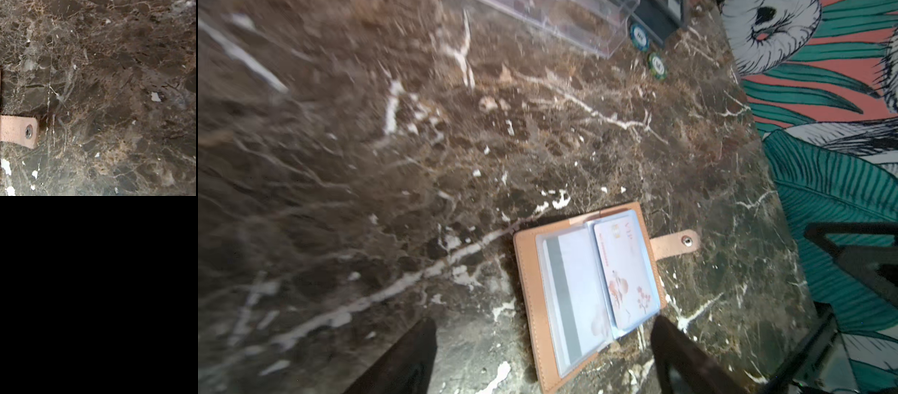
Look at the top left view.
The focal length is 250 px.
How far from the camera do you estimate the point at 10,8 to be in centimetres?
22.2

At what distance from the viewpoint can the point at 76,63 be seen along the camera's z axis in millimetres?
212

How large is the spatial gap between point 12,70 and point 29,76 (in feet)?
0.061

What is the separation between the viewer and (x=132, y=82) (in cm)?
20.6

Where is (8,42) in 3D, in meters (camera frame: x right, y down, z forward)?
(-0.085, -0.050, 0.221)

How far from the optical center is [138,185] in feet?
0.670

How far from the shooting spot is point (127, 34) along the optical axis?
0.207m

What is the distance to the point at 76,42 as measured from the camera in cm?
21.2

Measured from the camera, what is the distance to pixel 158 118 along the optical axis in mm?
203

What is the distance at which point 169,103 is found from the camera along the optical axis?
7.97 inches

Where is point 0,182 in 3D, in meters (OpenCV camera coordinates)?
(-0.088, 0.071, 0.219)

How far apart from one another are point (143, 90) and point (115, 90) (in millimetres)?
21

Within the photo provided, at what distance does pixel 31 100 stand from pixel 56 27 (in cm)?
6.5

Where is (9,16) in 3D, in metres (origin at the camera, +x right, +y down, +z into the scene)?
(-0.086, -0.073, 0.222)

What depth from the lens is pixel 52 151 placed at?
0.699 feet

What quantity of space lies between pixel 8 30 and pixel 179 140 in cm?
16.7

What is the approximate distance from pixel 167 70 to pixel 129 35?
37mm

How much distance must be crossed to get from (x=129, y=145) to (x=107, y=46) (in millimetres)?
76
